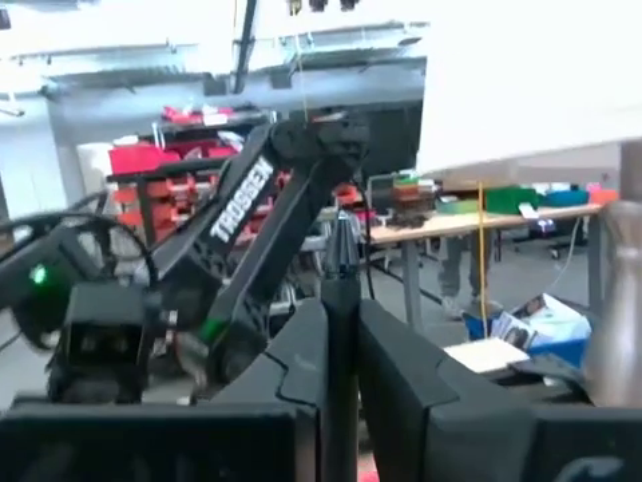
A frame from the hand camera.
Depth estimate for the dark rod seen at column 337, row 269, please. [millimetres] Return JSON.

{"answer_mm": 104}

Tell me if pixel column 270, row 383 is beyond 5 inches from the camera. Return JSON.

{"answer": false}

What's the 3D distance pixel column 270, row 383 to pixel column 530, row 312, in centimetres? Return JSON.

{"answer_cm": 243.0}

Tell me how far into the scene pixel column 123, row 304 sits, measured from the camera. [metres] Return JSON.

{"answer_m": 0.268}

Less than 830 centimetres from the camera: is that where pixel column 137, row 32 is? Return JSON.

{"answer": true}

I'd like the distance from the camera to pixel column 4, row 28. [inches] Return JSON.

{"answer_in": 143.7}

